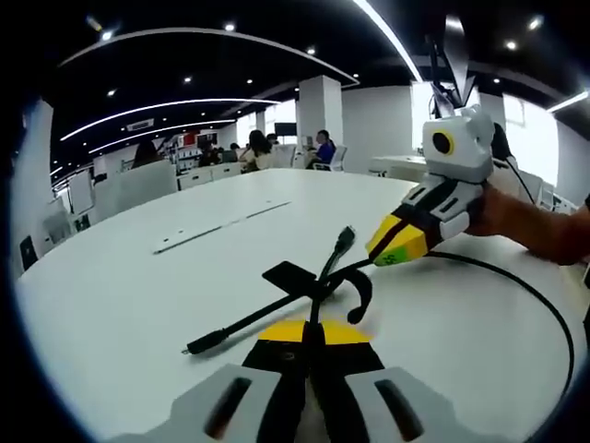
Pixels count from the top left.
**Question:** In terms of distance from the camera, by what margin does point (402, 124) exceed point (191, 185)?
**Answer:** 195.9 cm.

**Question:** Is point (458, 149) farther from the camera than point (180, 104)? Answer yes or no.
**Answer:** No.

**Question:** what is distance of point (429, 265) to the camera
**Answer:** 18.5 cm.

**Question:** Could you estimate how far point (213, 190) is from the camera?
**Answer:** 63.2 cm.

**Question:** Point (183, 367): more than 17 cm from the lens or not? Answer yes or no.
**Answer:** No.

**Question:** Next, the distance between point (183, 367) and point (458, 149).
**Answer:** 28.7 cm.

